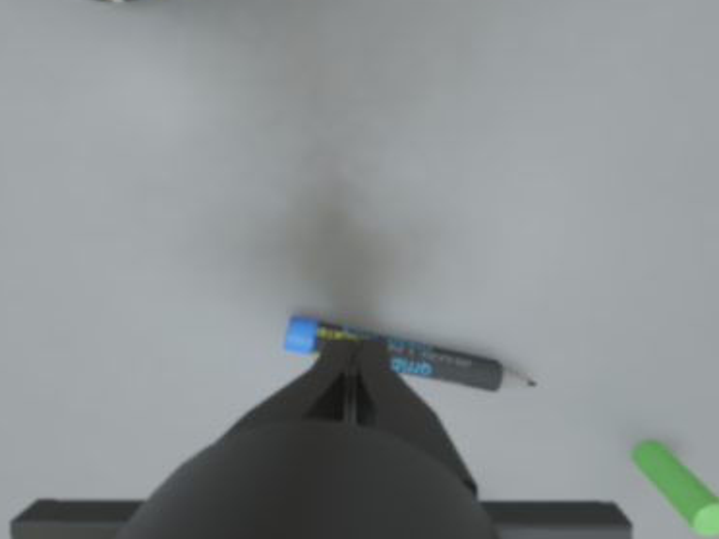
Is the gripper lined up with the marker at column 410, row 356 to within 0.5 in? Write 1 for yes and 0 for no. 0
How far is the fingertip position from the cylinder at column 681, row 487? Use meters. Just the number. 0.185
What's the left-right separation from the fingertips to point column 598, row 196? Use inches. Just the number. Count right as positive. +4.3
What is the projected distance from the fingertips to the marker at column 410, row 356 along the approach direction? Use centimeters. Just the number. 2.9
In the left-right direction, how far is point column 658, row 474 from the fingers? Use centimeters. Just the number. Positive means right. +15.8
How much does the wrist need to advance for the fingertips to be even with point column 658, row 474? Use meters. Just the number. 0.055
